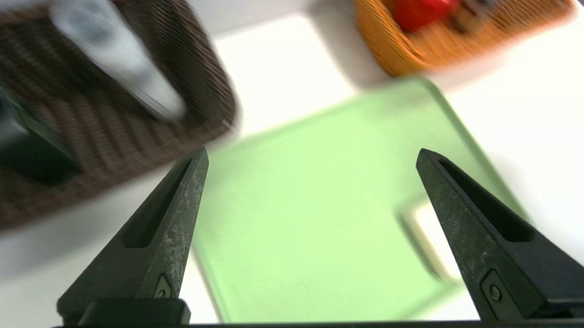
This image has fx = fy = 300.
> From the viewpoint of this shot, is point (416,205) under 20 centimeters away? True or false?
false
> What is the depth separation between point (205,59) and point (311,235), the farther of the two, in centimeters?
5.1 centimeters
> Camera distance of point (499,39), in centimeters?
37.4 centimeters
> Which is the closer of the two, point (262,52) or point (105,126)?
point (105,126)
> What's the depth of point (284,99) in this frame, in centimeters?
40.0 centimeters
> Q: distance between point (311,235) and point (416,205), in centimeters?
14.0 centimeters
